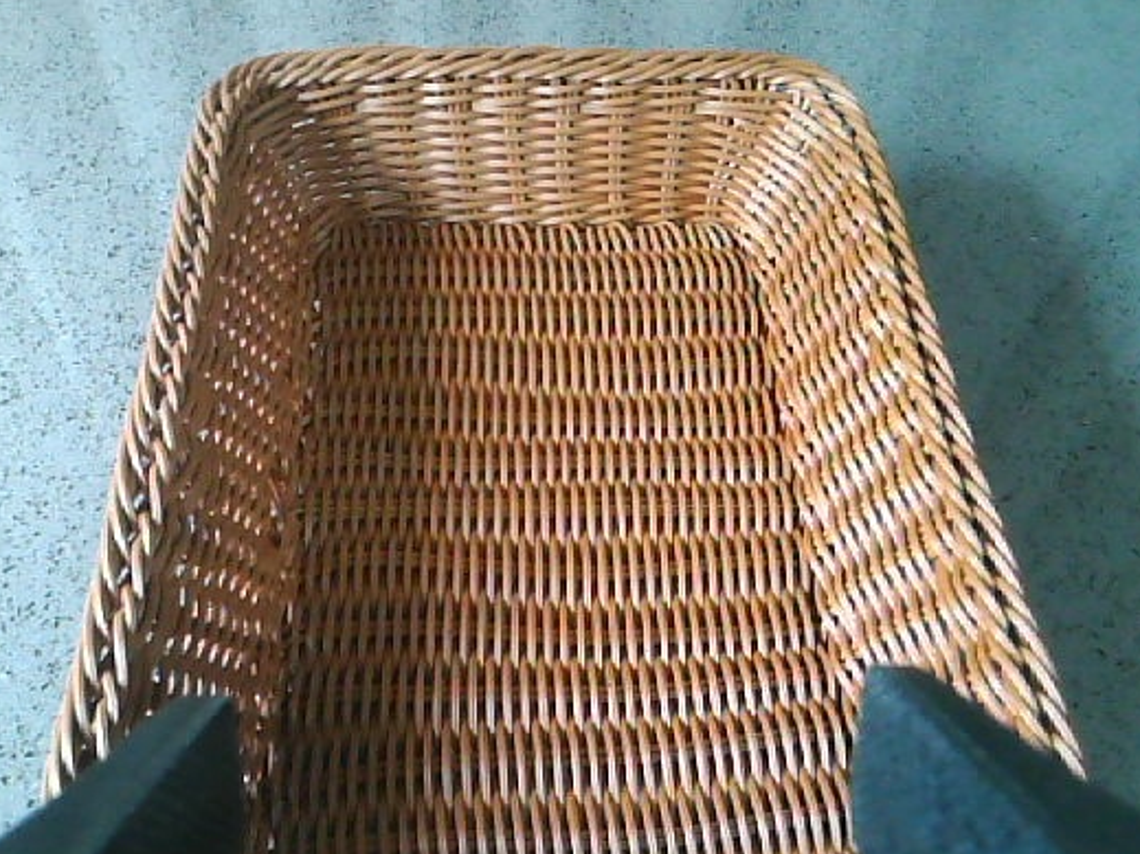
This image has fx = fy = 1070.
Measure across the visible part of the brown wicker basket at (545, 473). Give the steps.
Actual span ≈ 24.0 cm
Opposite edges: (104, 547), (1004, 547)
Span in pixels = 1004 − 104 = 900 px
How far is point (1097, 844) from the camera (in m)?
0.077
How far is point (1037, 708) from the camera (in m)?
0.270
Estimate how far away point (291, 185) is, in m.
0.414
